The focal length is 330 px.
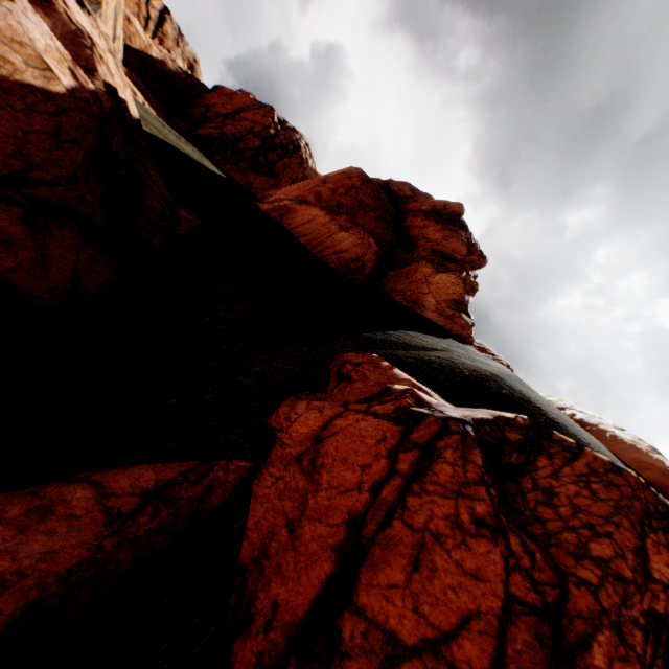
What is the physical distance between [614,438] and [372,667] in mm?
7779

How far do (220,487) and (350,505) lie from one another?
1754 mm

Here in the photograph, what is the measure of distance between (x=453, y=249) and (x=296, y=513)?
15773mm

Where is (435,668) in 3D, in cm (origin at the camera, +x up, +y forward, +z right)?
(-257, 257, 78)

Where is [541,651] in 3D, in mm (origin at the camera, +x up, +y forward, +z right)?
(-2486, 2621, 1626)

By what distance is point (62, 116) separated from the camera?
21.2 ft

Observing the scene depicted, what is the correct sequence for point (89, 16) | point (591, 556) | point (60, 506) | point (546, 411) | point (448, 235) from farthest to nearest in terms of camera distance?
point (448, 235)
point (89, 16)
point (546, 411)
point (60, 506)
point (591, 556)

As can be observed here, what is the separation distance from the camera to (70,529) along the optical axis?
3566 mm

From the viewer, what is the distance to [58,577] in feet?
10.6

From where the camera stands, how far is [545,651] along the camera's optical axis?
8.59 ft

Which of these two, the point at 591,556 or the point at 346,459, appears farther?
the point at 346,459

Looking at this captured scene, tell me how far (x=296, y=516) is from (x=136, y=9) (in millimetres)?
65403

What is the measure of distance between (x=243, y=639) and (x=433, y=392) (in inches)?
171

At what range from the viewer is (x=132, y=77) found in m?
23.3

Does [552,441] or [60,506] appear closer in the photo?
[60,506]

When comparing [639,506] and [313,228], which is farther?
[313,228]

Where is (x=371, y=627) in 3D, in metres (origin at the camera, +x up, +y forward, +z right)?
(-2.51, 2.86, 0.32)

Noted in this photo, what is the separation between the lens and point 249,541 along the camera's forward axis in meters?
3.92

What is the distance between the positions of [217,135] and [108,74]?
2323 centimetres

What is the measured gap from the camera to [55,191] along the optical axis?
6.46 metres

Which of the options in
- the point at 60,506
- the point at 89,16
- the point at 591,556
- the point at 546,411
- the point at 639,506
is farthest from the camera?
the point at 89,16

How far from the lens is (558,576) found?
9.42ft

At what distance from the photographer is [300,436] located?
474 centimetres
